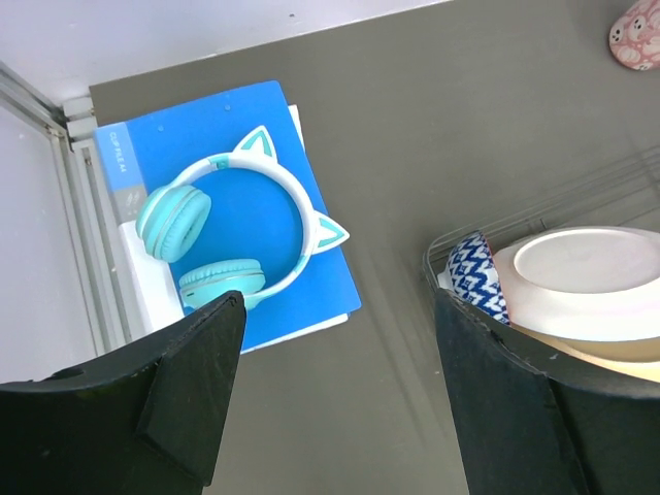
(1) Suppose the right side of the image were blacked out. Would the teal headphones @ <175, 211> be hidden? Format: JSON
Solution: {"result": "no"}
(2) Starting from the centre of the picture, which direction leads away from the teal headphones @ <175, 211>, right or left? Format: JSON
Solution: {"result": "right"}
